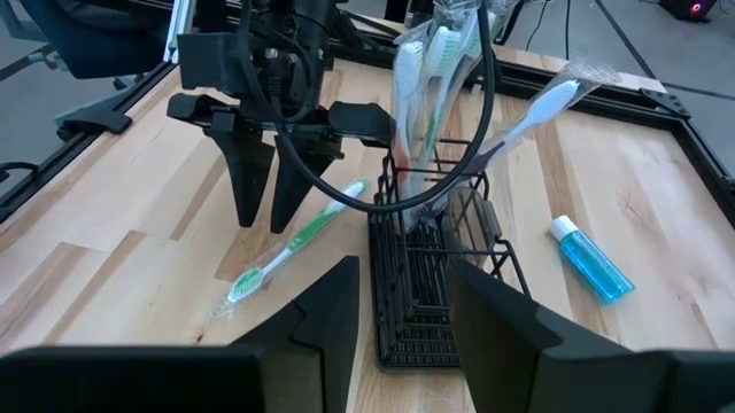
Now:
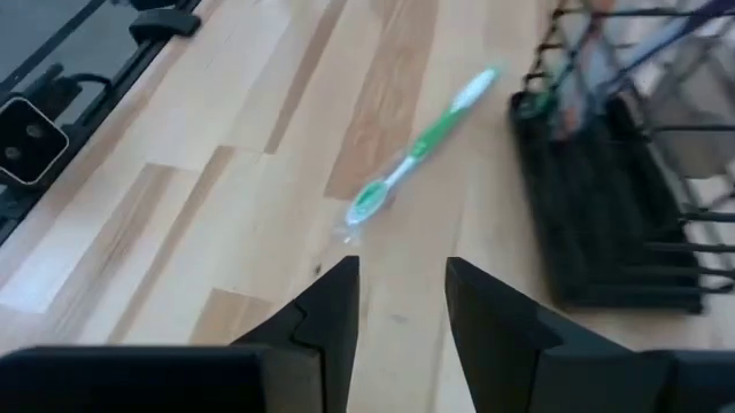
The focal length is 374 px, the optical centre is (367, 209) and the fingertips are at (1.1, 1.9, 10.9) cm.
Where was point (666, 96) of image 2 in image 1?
[461, 216]
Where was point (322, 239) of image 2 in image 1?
[206, 312]
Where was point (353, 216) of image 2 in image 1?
[232, 295]
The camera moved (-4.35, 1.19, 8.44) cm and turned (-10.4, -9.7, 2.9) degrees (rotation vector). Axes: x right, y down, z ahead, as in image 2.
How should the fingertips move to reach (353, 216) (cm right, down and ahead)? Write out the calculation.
Same point in image 1: (232, 295)
Lens distortion: small
Without the rotation = (232, 295) rotated by (10.4, 9.7, -2.9) degrees = (305, 228)
Shift in x = 305 - 353 = -48 px
Pixels from centre = 305 - 367 = -62 px
Depth = (focal length × move right - pixels from centre × move ahead) / shift = (374 × (-4.35) - (-62) × 8.44) / (-48) = (-1626.9 - (-523.28)) / (-48) = -1103.62 / (-48) = 23.0 cm
Right of the camera = (x - centre x) × depth / focal length = (353 - 367) × 23.0 / 374 = -0.9 cm
Down from the camera = (y - centre y) × depth / focal length = (216 - 209) × 23.0 / 374 = 0.4 cm
From the fingertips = (right, down, depth) - fingertips = (-0.9, 0.4, 23.0) - (1.1, 1.9, 10.9) = (-2.0, -1.5, 12.1) cm
Would closing now pinch that exact spot? no
